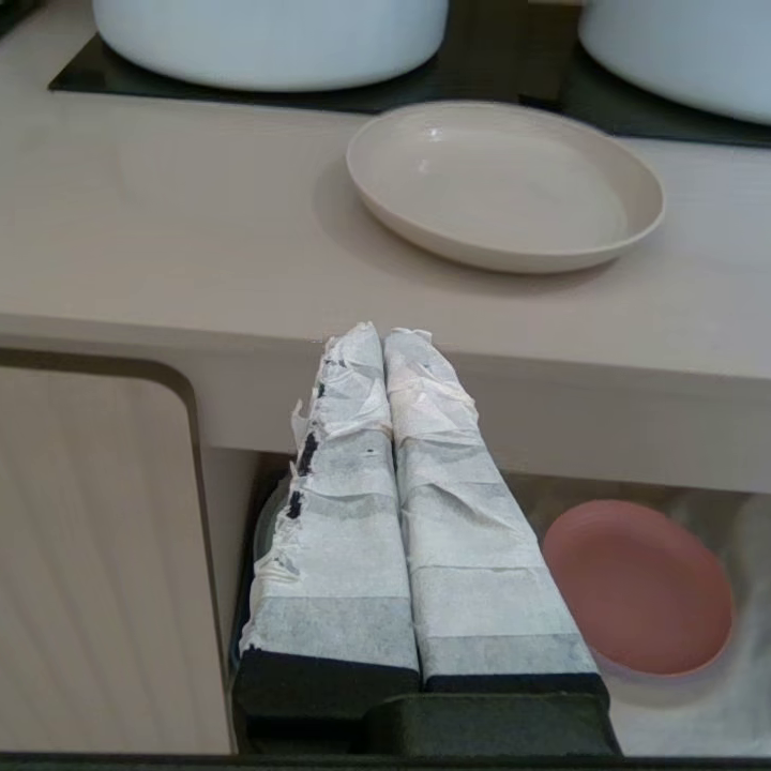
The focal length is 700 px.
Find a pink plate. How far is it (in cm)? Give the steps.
Pixel: (638, 576)
Opposite edges: (601, 500), (689, 673)
Span in the image = sqrt((689 - 601)^2 + (673 - 500)^2) = 194 px
True span: about 18.8 cm
Depth = focal length * true span / span in the image = 700 * 18.8 / 194 = 67.8 cm
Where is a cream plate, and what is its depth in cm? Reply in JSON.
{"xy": [505, 185], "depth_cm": 47.3}
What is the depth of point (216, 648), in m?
0.58
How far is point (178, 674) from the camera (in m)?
0.61
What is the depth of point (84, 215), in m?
0.42
